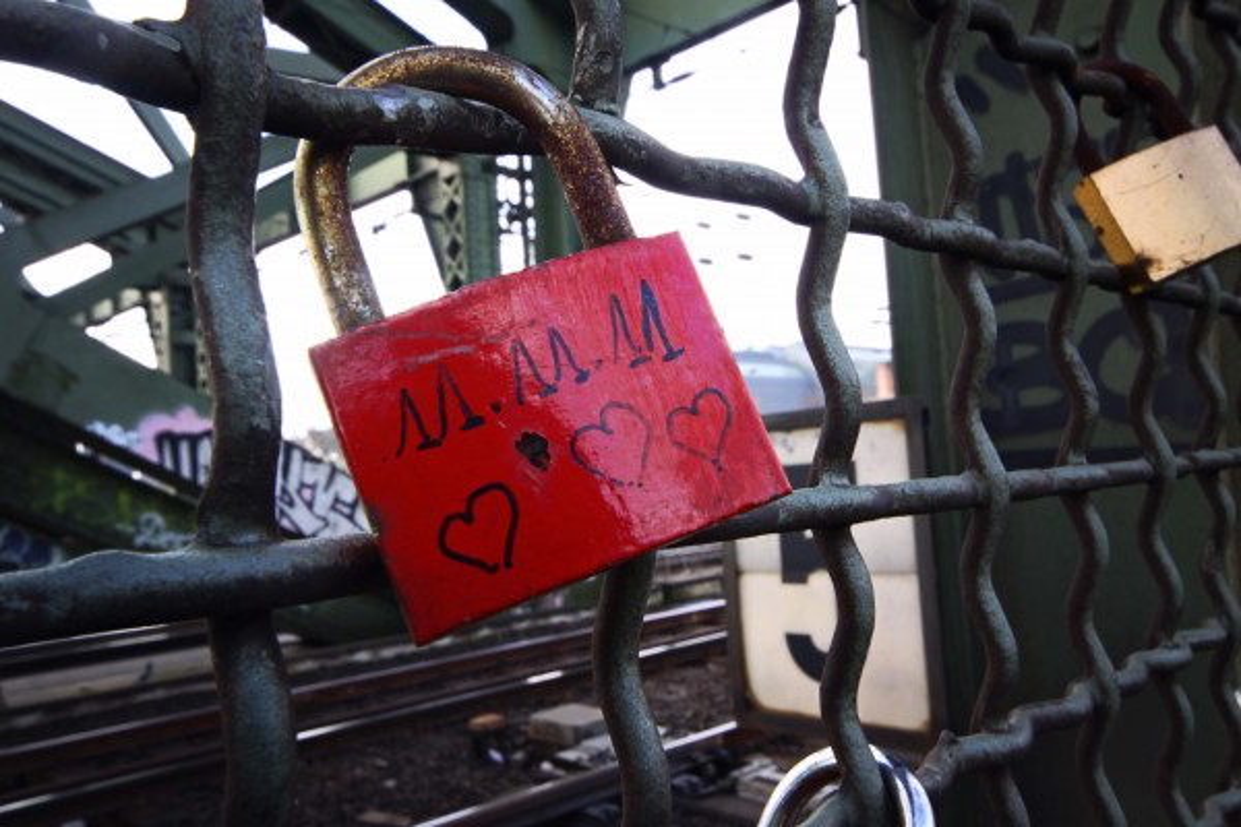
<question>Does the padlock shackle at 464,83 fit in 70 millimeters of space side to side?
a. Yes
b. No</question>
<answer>a</answer>
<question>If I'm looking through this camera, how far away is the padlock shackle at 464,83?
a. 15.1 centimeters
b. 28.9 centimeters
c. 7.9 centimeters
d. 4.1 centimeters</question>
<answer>a</answer>
